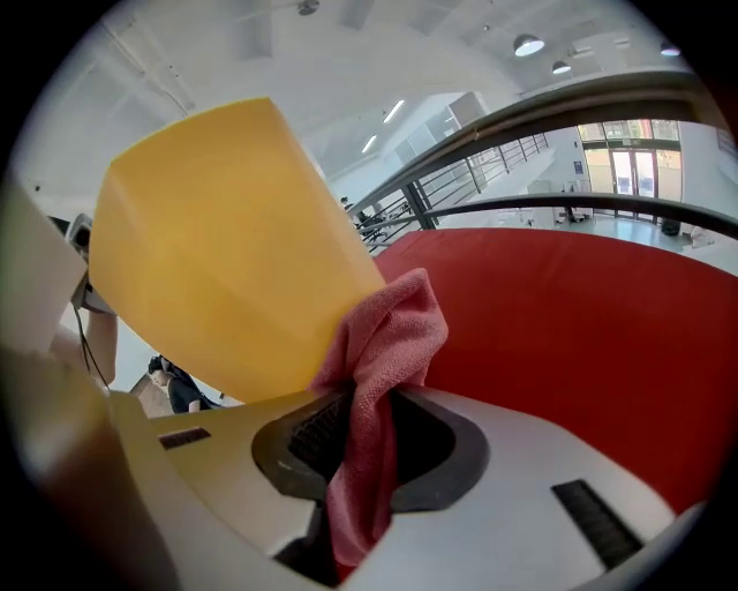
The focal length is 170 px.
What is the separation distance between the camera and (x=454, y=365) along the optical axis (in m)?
0.198

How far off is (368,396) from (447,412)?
48 millimetres

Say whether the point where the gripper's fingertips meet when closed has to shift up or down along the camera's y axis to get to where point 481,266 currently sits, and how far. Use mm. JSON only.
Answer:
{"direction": "up", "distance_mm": 110}

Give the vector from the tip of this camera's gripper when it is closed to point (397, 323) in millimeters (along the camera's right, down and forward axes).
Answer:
(23, -35, 5)

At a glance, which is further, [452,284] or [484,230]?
[484,230]

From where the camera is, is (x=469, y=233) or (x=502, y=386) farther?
(x=469, y=233)

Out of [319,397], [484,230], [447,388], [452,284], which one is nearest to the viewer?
[319,397]

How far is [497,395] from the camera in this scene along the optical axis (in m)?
0.142

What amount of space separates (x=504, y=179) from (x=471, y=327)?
4.399m

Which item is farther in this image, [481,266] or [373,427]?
[481,266]

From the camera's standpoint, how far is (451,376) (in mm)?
189

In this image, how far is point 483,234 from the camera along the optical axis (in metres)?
0.376

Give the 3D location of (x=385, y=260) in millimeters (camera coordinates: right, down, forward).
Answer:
(46, -129, 626)

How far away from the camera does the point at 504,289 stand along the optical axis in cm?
23.3

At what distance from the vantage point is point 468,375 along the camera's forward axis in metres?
0.178

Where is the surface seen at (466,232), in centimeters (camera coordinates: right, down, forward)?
(25.8, -17.5, 43.3)

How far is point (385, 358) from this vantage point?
0.335ft

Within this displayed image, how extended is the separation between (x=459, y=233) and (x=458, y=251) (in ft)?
0.330

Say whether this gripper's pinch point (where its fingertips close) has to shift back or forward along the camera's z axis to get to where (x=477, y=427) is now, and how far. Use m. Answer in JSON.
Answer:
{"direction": "back", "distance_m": 0.057}

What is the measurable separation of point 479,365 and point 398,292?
0.150m

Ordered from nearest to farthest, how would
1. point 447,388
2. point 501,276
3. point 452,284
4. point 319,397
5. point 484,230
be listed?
point 319,397
point 447,388
point 501,276
point 452,284
point 484,230

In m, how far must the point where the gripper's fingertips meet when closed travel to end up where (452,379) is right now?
0.138

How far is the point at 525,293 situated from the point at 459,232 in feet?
1.020

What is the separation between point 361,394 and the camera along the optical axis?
0.096 metres

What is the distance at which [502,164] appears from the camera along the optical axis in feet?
8.778

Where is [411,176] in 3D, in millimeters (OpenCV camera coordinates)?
(154, -487, 619)

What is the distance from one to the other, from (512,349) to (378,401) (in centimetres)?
17.3
